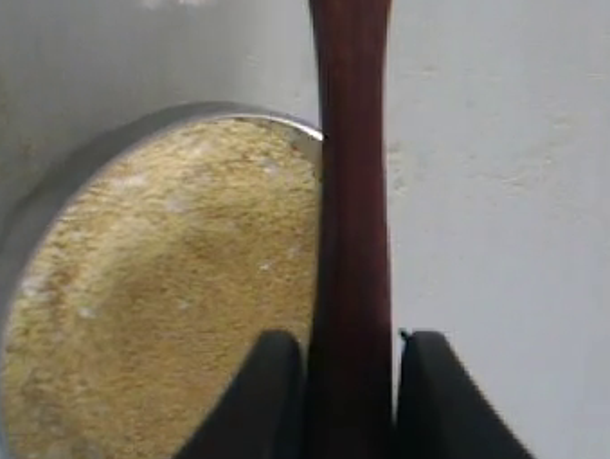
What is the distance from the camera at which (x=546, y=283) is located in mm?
497

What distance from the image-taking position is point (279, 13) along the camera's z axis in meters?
0.336

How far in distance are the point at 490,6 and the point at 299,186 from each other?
0.526 ft

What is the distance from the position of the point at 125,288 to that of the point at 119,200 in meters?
0.035

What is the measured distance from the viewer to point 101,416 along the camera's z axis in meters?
0.284

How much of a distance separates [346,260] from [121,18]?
8.38 inches

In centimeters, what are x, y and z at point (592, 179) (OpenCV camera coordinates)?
(16.4, -2.9, 49.8)

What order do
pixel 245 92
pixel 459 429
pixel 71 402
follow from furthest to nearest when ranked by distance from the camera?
pixel 245 92 → pixel 71 402 → pixel 459 429

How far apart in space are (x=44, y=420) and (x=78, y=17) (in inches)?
4.95

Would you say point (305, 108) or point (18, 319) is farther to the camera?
point (305, 108)

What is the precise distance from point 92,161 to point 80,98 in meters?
0.059

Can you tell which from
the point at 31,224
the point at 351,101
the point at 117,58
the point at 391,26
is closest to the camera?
the point at 351,101

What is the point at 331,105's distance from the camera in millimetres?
117

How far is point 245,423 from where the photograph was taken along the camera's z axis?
0.093 m

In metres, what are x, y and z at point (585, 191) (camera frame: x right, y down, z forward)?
(0.160, -0.021, 0.498)

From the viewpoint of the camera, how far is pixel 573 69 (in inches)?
18.13

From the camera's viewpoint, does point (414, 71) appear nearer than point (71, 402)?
No

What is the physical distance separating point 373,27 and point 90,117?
0.203m

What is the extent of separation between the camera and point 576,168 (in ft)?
1.594

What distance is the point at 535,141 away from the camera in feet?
1.497

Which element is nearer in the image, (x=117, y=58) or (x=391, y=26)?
(x=117, y=58)

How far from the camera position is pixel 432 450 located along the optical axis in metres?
0.088

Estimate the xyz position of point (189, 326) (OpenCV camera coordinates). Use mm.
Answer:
(-39, 33, 308)
